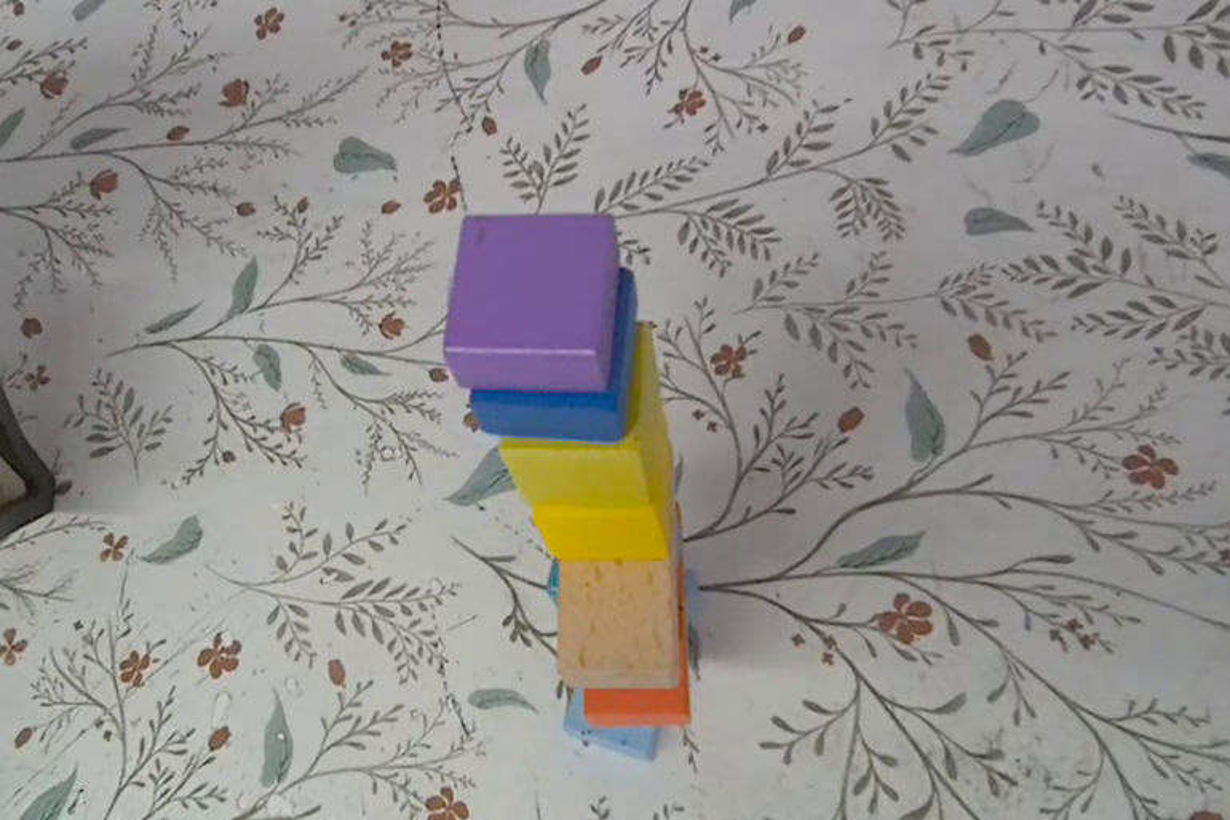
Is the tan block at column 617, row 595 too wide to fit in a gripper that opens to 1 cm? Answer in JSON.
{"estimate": true}
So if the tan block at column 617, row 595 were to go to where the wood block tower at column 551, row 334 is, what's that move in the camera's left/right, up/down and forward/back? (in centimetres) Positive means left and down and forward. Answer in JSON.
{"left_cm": 2.2, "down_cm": -5.2, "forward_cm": -7.0}
